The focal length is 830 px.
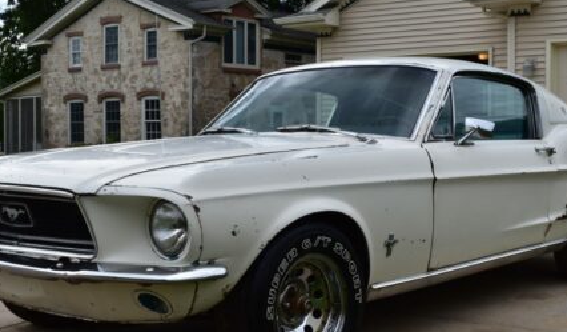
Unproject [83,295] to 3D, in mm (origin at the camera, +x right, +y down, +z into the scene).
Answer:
(-800, 515, 3334)

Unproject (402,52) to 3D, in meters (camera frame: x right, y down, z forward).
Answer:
(2.25, -2.14, 15.77)

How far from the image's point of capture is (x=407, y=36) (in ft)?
51.7

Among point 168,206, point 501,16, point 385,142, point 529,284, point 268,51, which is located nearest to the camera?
point 168,206

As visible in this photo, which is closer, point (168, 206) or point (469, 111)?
point (168, 206)

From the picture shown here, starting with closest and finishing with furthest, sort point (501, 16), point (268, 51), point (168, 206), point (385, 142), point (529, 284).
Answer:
point (168, 206), point (385, 142), point (529, 284), point (501, 16), point (268, 51)

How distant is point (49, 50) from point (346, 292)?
96.3 ft

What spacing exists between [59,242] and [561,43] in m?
11.6

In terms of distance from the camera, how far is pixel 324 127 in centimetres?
454

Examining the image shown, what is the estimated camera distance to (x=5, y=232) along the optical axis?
369 centimetres

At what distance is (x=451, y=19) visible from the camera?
15263 millimetres

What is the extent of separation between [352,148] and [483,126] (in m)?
1.00

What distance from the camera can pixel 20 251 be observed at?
11.6ft

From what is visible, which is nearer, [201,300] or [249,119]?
[201,300]

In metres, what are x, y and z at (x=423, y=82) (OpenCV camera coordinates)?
(0.78, -0.46, 4.62)

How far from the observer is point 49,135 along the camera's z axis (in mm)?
31527

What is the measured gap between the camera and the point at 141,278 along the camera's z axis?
313 cm

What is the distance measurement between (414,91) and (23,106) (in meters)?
33.4

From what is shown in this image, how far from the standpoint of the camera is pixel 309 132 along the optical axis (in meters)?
4.50

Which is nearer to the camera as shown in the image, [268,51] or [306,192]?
[306,192]

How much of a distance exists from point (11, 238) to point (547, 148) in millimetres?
3304

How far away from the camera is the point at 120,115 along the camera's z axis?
96.2 feet

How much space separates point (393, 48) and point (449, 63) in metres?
11.2
